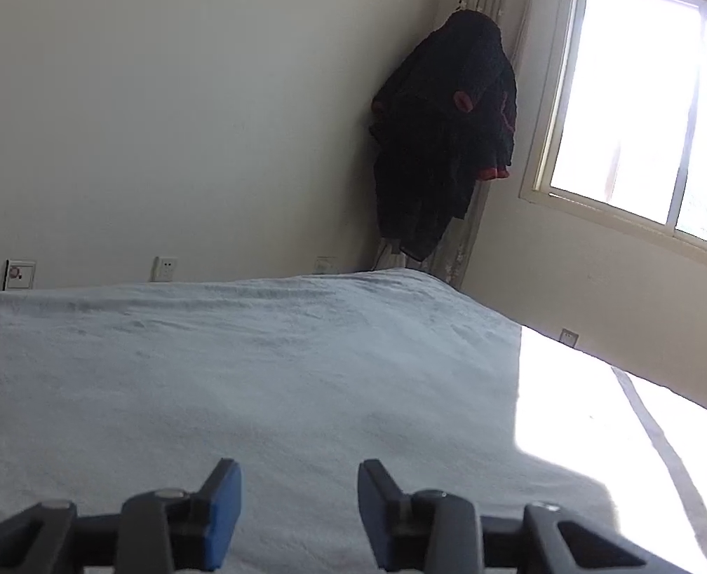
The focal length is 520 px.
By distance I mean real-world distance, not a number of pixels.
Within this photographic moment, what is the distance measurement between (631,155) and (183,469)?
2565 millimetres

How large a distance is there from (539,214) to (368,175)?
0.838 meters

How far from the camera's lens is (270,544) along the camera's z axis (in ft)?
1.104

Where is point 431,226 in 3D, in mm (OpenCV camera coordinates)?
(336, -263, 2250)

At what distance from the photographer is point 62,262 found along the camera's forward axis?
4.195ft

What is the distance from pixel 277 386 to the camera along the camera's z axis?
60.2cm

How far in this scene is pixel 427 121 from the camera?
2168mm

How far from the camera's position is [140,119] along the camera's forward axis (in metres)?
1.335

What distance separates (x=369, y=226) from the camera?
2.403 m

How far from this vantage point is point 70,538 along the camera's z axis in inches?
2.95

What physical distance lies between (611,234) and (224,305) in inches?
79.78

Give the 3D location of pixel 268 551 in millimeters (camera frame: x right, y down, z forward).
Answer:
(-57, 184, 328)

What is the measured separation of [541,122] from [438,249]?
0.837 metres

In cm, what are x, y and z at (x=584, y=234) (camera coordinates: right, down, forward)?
(109.1, -26.7, 230.1)

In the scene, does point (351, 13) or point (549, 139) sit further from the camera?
point (549, 139)

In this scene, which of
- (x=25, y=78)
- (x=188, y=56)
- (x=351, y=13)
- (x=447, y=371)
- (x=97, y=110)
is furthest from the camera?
(x=351, y=13)

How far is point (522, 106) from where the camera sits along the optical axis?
2.415 metres

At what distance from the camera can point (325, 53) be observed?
187.2 cm

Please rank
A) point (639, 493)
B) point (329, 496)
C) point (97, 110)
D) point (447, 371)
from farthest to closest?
point (97, 110), point (447, 371), point (639, 493), point (329, 496)

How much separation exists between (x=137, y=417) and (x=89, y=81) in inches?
42.86

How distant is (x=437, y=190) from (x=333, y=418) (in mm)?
1757

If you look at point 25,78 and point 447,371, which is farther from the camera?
point 25,78

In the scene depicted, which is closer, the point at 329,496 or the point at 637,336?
the point at 329,496
